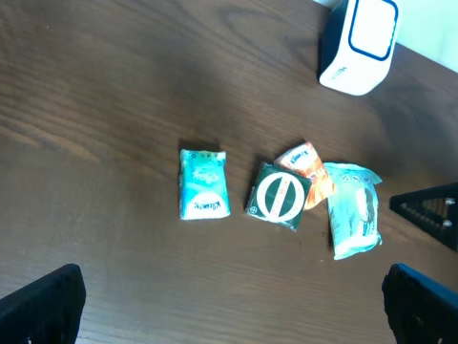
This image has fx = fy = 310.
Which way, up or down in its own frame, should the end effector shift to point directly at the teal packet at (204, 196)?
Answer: down
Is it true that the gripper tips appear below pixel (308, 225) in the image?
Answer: yes
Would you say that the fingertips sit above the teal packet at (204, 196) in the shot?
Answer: no
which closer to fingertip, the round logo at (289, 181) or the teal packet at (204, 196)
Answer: the teal packet
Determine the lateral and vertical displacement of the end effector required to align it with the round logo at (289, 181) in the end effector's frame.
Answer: 6.7 cm to the right, then 9.5 cm down
